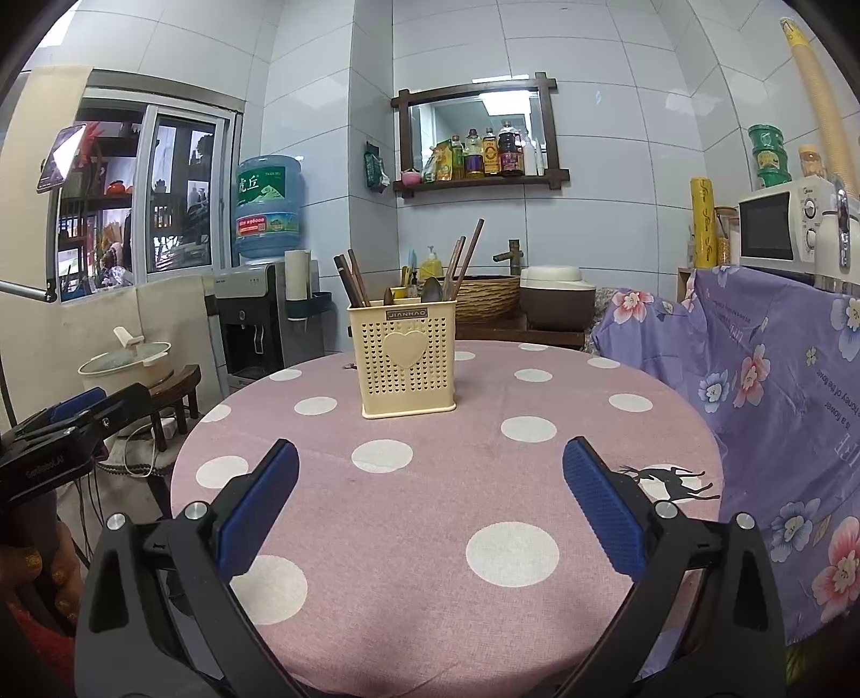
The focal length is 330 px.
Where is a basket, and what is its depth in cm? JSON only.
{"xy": [404, 342], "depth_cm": 42.8}
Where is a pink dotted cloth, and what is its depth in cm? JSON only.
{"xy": [395, 614], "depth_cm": 16.1}
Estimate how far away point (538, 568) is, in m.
0.190
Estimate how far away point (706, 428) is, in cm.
32.1
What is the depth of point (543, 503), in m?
0.260
